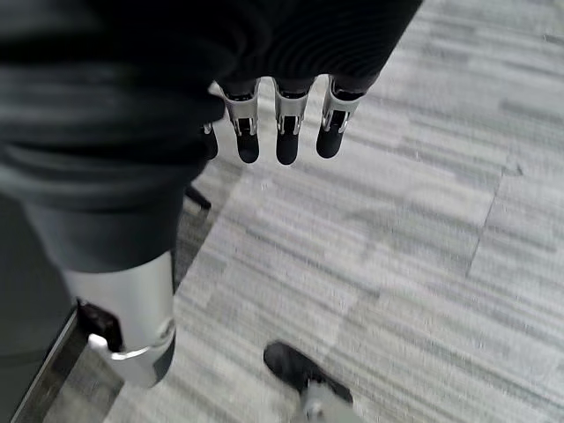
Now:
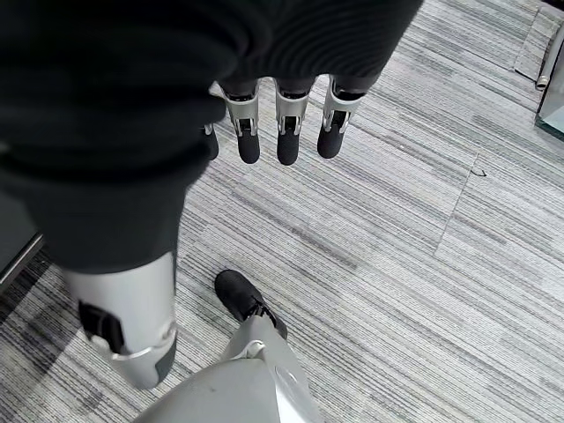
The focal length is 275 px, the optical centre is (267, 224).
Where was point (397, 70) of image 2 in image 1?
[403, 70]
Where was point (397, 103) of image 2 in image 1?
[406, 107]
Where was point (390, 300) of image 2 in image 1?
[421, 331]
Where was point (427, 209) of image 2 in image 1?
[455, 222]
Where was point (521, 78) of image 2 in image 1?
[554, 45]
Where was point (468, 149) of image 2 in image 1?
[497, 145]
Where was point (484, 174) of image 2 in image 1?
[520, 172]
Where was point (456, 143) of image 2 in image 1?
[482, 140]
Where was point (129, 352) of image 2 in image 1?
on the gripper
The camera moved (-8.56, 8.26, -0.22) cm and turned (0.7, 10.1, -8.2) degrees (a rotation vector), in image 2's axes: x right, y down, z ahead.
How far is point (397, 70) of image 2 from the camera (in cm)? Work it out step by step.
In image 1: (403, 70)
Lens distortion: small
Corrected for the turn = (403, 70) rotated by (-0.7, -10.1, 8.2) degrees = (365, 101)
Shift in x = 365 − 397 = -32 px
Pixels from centre = 365 − 267 = 98 px
Depth = (focal length × move right − pixels from centre × move ahead) ÷ shift = (275 × (-8.56) − 98 × (-0.22)) ÷ (-32) = (-2354 − (-21.56)) ÷ (-32) = -2332.44 ÷ (-32) = 72.9 cm
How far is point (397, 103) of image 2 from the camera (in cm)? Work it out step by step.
In image 1: (406, 107)
Lens distortion: small
Corrected for the turn = (406, 107) rotated by (-0.7, -10.1, 8.2) degrees = (363, 135)
Shift in x = 363 − 397 = -34 px
Pixels from centre = 363 − 267 = 96 px
Depth = (focal length × move right − pixels from centre × move ahead) ÷ shift = (275 × (-8.56) − 96 × (-0.22)) ÷ (-34) = (-2354 − (-21.12)) ÷ (-34) = -2332.88 ÷ (-34) = 68.6 cm
